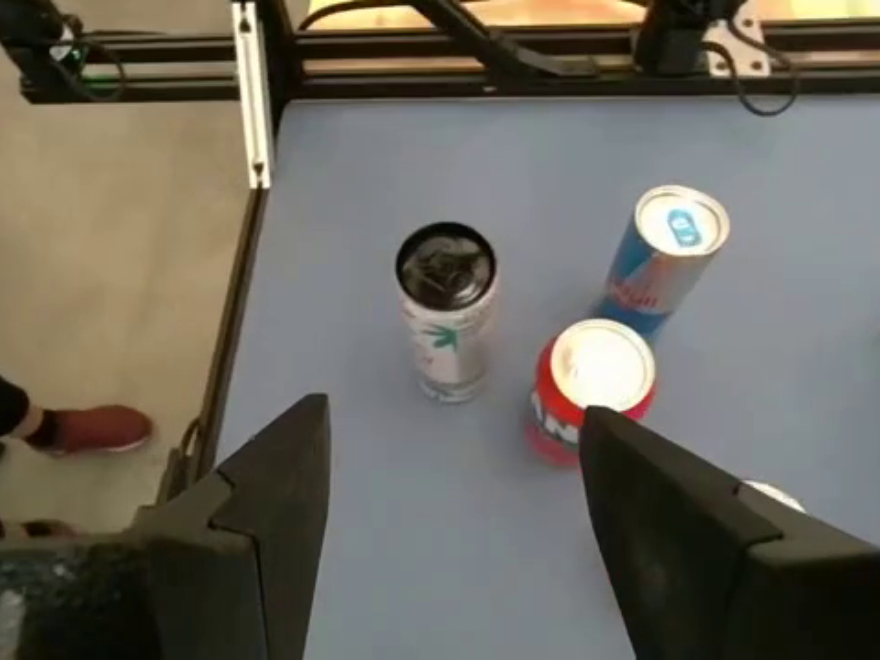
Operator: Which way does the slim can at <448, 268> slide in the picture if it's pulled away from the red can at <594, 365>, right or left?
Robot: left
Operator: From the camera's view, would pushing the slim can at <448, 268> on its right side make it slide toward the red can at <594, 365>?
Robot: no
